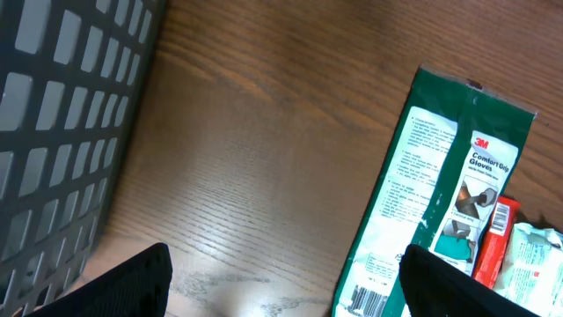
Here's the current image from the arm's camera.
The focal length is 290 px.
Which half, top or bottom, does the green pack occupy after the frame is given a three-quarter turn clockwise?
top
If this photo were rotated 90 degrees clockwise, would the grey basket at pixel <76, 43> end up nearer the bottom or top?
top
